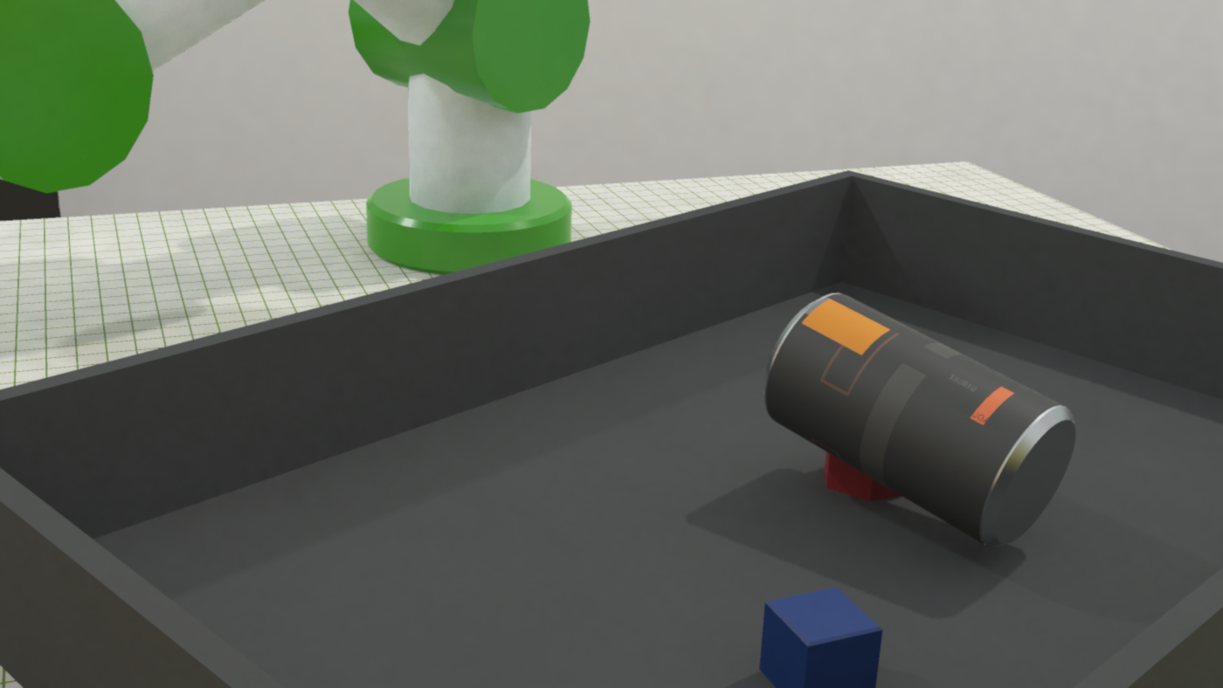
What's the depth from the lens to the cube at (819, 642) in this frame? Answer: 49.5 cm
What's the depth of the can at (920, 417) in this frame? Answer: 59.0 cm
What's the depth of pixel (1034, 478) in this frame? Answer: 58.8 cm
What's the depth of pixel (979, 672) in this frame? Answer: 53.4 cm
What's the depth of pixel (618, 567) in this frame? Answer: 59.6 cm
